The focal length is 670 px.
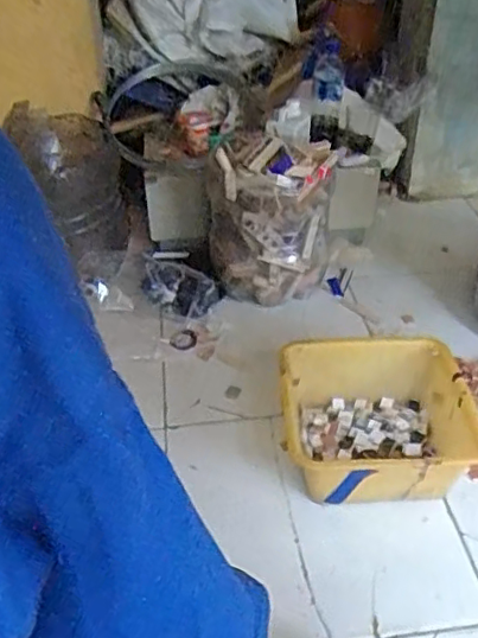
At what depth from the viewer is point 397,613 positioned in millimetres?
829

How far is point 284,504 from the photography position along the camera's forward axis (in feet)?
3.218

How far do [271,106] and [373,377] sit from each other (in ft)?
2.096

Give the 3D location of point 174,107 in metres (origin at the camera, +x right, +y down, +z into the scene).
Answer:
(-0.139, -0.462, 1.498)

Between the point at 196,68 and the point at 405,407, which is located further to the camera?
the point at 196,68

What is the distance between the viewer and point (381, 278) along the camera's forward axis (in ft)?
4.585

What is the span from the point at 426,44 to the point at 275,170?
63.0 cm

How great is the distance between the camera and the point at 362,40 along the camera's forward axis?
167.1cm

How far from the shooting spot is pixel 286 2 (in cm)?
152.1

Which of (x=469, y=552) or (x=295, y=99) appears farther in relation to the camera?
(x=295, y=99)

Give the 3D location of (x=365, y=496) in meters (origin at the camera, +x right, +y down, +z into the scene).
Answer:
(0.176, 0.246, 0.919)

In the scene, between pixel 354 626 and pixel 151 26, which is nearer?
pixel 354 626

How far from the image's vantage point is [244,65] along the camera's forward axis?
1.544 meters

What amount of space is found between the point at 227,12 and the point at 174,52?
0.464ft

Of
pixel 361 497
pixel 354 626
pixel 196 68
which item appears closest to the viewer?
pixel 354 626

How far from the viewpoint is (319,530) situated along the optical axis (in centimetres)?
94.1

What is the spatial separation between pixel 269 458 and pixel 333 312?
0.389 m

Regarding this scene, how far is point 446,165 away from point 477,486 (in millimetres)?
935

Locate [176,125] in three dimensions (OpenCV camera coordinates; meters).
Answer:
(-0.133, -0.413, 1.462)

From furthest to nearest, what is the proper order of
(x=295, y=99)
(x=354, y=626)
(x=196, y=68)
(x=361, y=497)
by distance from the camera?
(x=196, y=68), (x=295, y=99), (x=361, y=497), (x=354, y=626)

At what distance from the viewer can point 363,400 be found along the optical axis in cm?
108.8

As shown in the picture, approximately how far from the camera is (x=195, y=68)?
151.1cm

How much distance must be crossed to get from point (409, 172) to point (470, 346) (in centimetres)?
60.2
